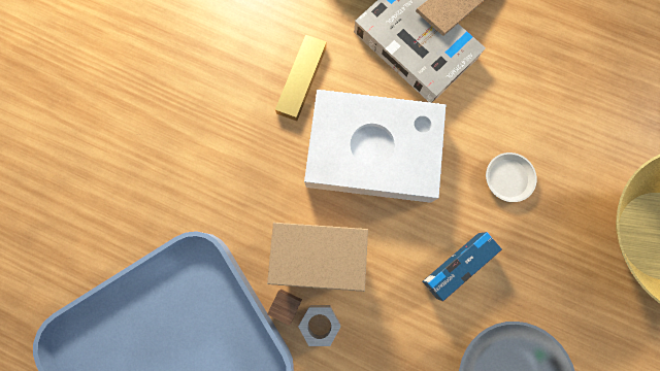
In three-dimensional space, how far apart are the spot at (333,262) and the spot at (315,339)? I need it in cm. 13.9 cm.
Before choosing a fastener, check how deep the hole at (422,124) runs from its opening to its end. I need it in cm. 0.9 cm.
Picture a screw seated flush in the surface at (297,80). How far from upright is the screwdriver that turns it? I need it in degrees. 0 degrees.
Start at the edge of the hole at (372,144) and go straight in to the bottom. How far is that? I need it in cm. 1.0 cm.
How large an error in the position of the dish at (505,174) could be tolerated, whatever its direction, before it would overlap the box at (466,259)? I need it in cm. 4.6 cm.
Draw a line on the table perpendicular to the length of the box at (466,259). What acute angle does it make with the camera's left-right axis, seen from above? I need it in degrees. 51 degrees.
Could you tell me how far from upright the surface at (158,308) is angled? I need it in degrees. 90 degrees.
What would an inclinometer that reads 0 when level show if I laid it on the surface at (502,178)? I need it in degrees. 0 degrees.
